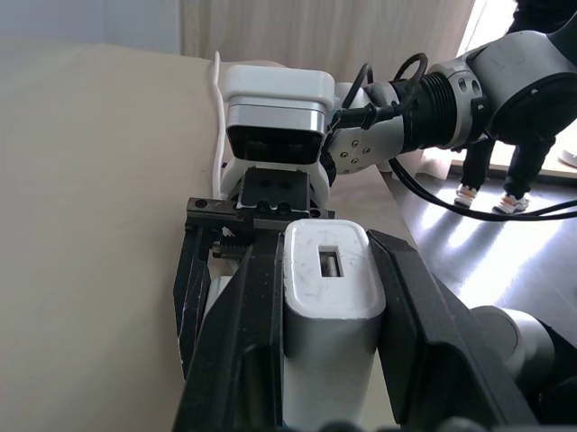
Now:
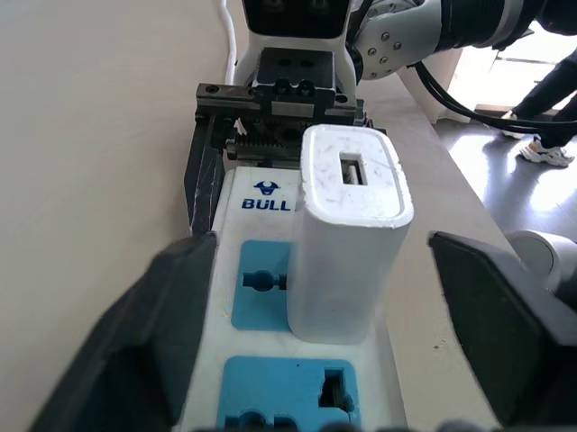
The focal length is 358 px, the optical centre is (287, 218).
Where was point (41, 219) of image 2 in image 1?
[33, 315]
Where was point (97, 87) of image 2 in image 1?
[93, 169]
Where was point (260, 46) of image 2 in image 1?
[244, 166]
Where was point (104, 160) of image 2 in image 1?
[96, 250]
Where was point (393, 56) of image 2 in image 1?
[363, 157]
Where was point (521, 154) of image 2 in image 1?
[496, 206]
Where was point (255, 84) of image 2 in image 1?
[239, 206]
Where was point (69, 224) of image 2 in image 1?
[60, 321]
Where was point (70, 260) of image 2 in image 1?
[59, 361]
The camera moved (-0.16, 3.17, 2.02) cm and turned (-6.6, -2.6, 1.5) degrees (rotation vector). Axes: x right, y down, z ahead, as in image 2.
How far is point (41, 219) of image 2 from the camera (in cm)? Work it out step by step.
Match in image 1: (33, 315)
Lens distortion: small
Corrected for the turn = (33, 315) rotated by (6.6, 2.6, -1.5) degrees = (64, 276)
Parallax in y = 276 - 219 = 57 px
Pixels from centre = 276 - 218 = 58 px
Depth = (focal length * move down - pixels from centre * move ahead) / parallax = (358 * 3.17 - 58 * 2.02) / 57 = (1134.86 - 117.16) / 57 = 1017.7 / 57 = 17.9 cm
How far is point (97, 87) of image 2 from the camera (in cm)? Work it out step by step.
Match in image 1: (93, 169)
Lens distortion: small
Corrected for the turn = (93, 169) rotated by (6.6, 2.6, -1.5) degrees = (108, 133)
Parallax in y = 133 - 87 = 46 px
Pixels from centre = 133 - 218 = -85 px
Depth = (focal length * move down - pixels from centre * move ahead) / parallax = (358 * 3.17 - (-85) * 2.02) / 46 = (1134.86 - (-171.7)) / 46 = 1306.56 / 46 = 28.4 cm
